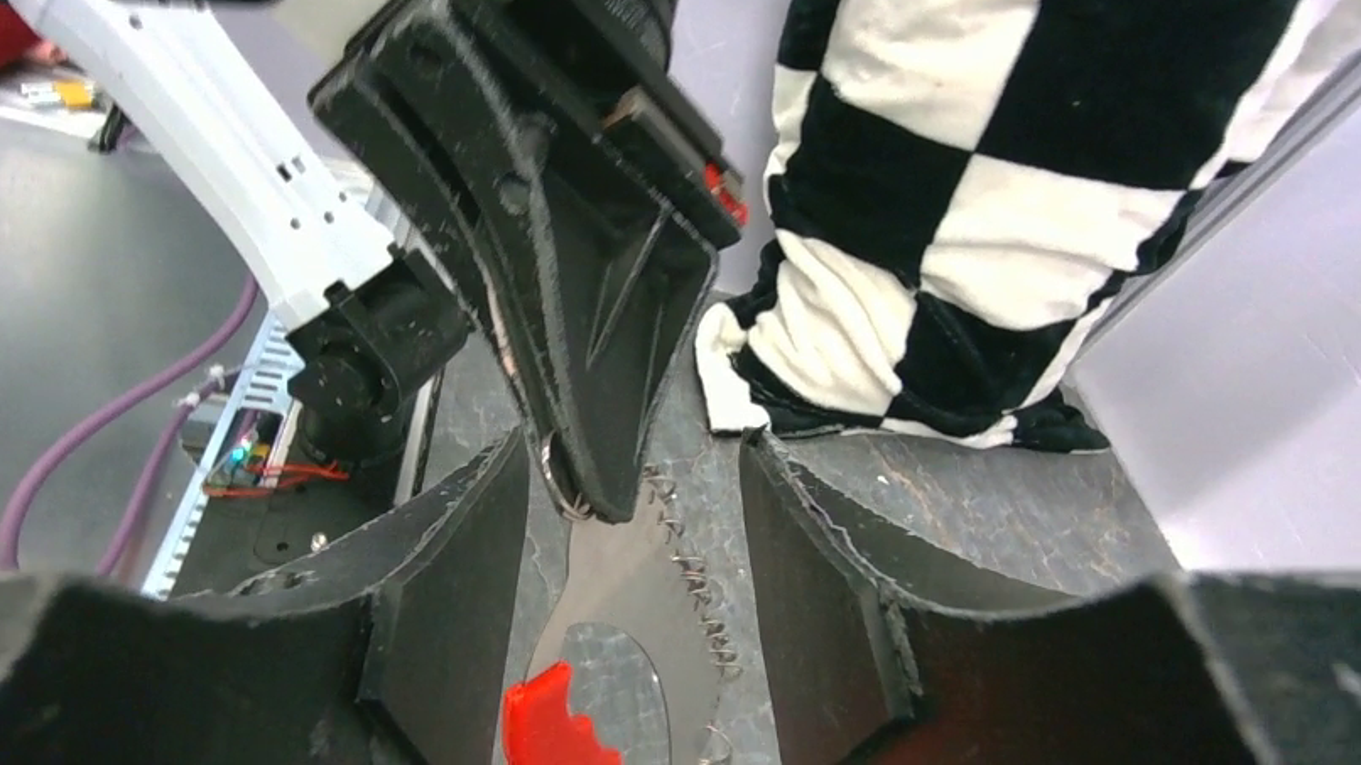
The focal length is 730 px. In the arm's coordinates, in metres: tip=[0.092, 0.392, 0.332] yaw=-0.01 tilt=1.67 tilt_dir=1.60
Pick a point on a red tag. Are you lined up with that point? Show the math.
Red tag: pixel (563, 723)
Where the gripper would land, going straight down: (595, 514)
Error right in the picture ≈ 0.005 m, after correcting for the viewing angle (in raw pixels, the point is left of the landing spot)
Error up in the picture ≈ -0.033 m
Picture right, in the arm's axes = (cos(yaw), sin(yaw)) = (cos(-0.01), sin(-0.01)) = (1.000, -0.010)
Picture up, in the arm's axes = (-sin(yaw), cos(yaw)) = (0.010, 1.000)
Move = error right * picture right + error up * picture up = 0.005 * (1.000, -0.010) + (-0.033) * (0.010, 1.000) = (0.005, -0.033) m
New position = tip + move = (0.092, 0.392) + (0.005, -0.033) = (0.097, 0.359) m
Length of the move = sqrt(0.005^2 + (-0.033)^2) = 0.033 m
Lined up (within 0.02 m)? 0.033 >= 0.02, so no
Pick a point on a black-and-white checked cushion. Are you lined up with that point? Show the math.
Black-and-white checked cushion: pixel (944, 206)
Where the gripper would land, going straight down: (595, 514)
Error right in the picture ≈ 0.256 m
Error up in the picture ≈ 0.344 m
Picture right, in the arm's axes = (cos(yaw), sin(yaw)) = (cos(-0.01), sin(-0.01)) = (1.000, -0.010)
Picture up, in the arm's axes = (-sin(yaw), cos(yaw)) = (0.010, 1.000)
Move = error right * picture right + error up * picture up = 0.256 * (1.000, -0.010) + 0.344 * (0.010, 1.000) = (0.259, 0.341) m
New position = tip + move = (0.092, 0.392) + (0.259, 0.341) = (0.351, 0.733) m
Length of the move = sqrt(0.259^2 + 0.341^2) = 0.428 m
Lined up (within 0.02 m)? 0.428 >= 0.02, so no
